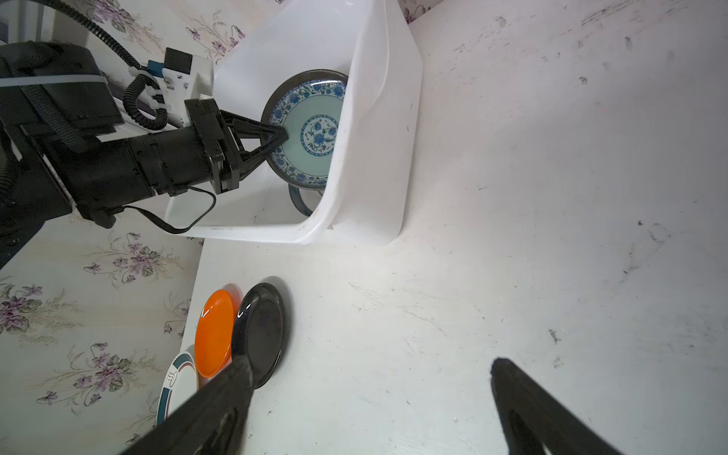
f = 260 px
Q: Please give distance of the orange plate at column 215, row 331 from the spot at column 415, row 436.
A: That's roughly 44.3 cm.
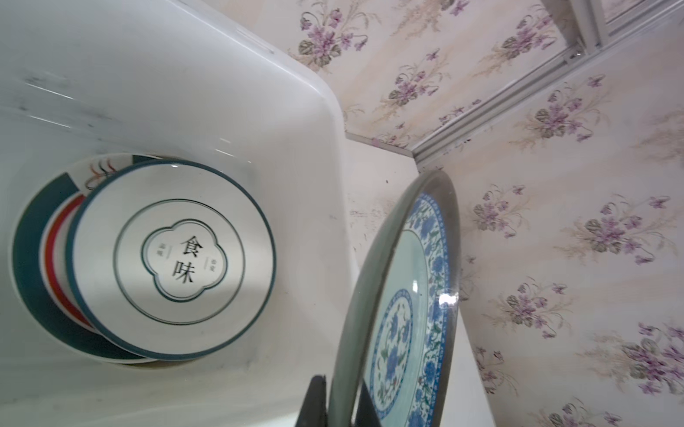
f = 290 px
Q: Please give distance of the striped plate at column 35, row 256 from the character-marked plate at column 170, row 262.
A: That's roughly 9.2 cm.
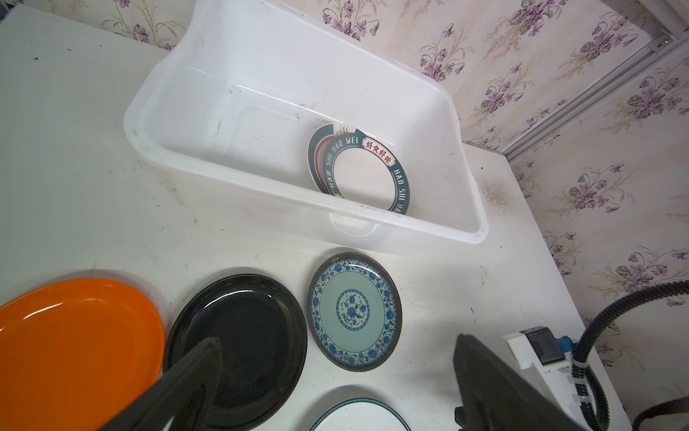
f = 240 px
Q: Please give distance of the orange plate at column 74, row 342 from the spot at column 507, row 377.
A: That's roughly 34.2 cm.
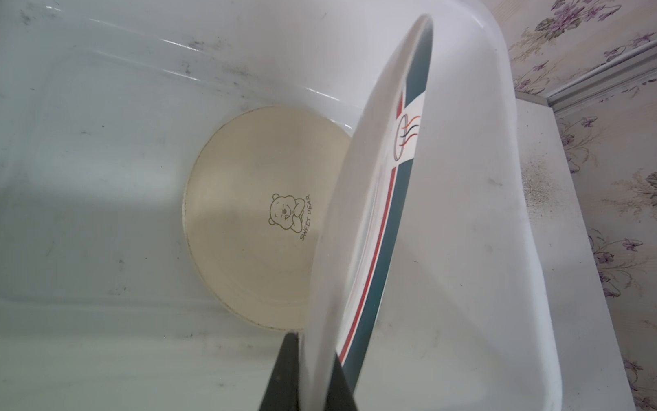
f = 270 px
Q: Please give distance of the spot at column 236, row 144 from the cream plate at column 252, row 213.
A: That's roughly 6.1 cm.
